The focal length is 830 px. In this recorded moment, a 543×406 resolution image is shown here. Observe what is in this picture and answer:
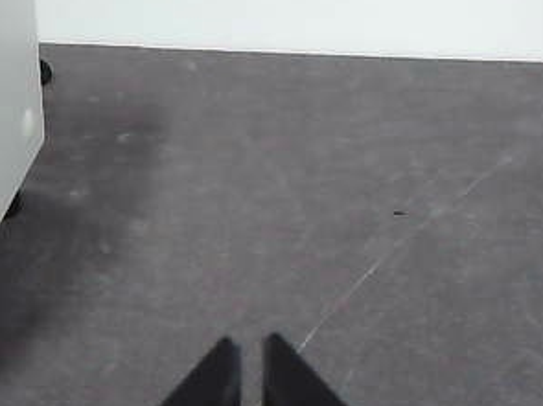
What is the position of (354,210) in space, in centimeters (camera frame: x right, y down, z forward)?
(4.8, 0.4, 47.8)

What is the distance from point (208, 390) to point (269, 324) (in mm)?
280

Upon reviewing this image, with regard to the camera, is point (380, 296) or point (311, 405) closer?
point (311, 405)

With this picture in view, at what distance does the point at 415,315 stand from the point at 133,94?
31.1 centimetres

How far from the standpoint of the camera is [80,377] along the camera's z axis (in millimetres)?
342

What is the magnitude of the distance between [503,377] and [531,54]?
445mm

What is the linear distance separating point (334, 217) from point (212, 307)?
110 mm

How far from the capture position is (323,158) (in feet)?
1.759

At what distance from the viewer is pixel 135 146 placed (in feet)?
1.763

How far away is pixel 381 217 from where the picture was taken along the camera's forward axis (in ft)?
1.553

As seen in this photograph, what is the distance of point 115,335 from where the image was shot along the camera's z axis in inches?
14.44

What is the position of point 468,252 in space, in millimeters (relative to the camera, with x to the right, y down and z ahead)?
(104, 26, 446)

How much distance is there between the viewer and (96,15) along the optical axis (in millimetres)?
704

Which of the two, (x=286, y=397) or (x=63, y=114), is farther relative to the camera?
(x=63, y=114)

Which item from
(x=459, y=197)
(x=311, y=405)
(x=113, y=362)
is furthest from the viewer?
(x=459, y=197)

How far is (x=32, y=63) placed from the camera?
0.409 meters

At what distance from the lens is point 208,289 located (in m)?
0.401

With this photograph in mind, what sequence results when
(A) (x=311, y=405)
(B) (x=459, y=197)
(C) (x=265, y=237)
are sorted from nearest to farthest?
(A) (x=311, y=405) → (C) (x=265, y=237) → (B) (x=459, y=197)

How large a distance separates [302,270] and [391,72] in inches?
12.62

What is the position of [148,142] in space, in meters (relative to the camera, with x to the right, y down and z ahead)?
(-0.082, -0.040, 0.544)

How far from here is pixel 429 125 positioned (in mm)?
596

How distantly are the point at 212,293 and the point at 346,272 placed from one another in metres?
0.070
